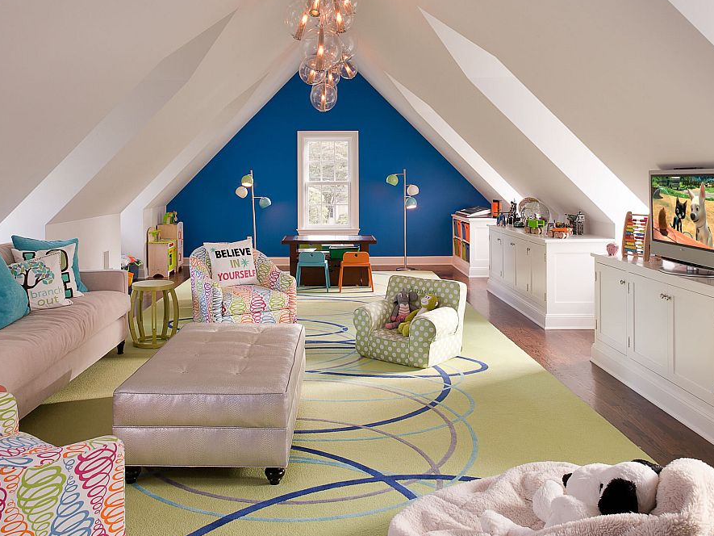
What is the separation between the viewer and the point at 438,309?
529 centimetres

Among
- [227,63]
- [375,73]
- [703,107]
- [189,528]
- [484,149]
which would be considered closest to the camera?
[189,528]

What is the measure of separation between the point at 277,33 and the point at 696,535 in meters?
5.98

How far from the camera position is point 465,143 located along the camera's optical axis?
938 centimetres

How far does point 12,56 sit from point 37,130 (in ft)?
3.88

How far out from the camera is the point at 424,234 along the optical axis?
11728 millimetres

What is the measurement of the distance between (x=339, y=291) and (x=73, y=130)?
4481 mm

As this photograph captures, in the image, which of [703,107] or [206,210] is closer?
[703,107]

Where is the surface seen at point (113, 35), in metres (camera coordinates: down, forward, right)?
(-1.19, 3.76, -1.25)

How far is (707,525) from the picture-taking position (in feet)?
4.96

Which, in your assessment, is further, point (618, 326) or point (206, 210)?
point (206, 210)

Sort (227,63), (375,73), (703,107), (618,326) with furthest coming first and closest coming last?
(375,73)
(227,63)
(618,326)
(703,107)

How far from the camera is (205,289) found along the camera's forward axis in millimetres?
5811

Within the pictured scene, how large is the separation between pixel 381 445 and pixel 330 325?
10.2 ft

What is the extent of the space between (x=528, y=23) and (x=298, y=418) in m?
2.42

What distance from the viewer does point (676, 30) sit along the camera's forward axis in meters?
2.91

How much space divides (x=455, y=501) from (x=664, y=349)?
2302 millimetres

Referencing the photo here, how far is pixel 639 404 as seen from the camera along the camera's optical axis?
4311mm

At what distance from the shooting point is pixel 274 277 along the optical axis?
20.6 ft

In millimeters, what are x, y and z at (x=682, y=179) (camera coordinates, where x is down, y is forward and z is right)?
(-482, 4130, 1773)

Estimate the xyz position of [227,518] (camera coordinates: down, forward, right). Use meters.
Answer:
(0.96, 2.80, -0.50)

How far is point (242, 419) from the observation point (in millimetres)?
3082

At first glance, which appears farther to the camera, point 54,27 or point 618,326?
point 618,326
